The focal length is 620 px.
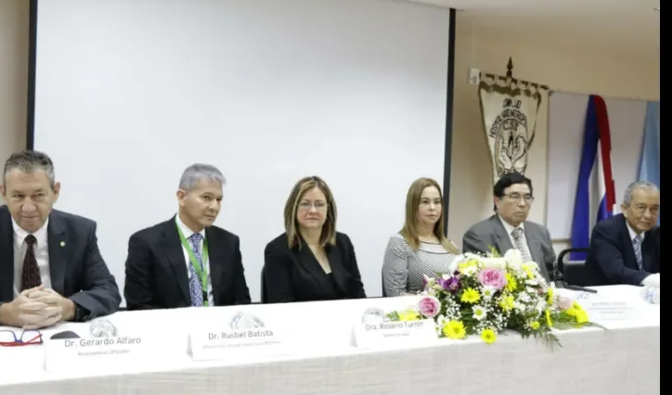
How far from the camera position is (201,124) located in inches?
151

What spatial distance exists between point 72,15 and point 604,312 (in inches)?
121

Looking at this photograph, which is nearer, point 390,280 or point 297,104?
point 390,280

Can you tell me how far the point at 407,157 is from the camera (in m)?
4.57

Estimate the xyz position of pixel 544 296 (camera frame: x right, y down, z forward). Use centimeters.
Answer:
(64, 30, 192)

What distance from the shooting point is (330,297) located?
273 centimetres

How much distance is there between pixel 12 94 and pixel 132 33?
0.80m

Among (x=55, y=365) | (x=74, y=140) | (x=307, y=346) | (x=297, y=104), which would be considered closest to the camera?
(x=55, y=365)

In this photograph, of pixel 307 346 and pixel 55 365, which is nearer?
pixel 55 365

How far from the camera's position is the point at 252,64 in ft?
13.1

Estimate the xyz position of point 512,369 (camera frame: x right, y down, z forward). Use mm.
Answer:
(510, 497, 1794)

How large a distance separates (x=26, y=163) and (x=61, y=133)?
168 cm

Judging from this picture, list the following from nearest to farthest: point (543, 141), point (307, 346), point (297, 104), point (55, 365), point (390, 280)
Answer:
1. point (55, 365)
2. point (307, 346)
3. point (390, 280)
4. point (297, 104)
5. point (543, 141)

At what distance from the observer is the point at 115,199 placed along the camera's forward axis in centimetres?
360

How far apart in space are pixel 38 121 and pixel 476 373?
279 cm

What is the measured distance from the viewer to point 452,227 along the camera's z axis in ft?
18.1

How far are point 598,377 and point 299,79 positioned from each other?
110 inches

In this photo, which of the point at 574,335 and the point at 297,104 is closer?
the point at 574,335

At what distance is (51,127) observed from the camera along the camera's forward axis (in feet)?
11.3

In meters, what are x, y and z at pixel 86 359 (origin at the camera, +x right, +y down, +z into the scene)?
(-0.54, 0.35, 1.33)

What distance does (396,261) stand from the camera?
2.95 meters

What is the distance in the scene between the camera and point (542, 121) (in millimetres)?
5871

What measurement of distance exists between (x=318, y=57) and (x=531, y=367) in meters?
2.88
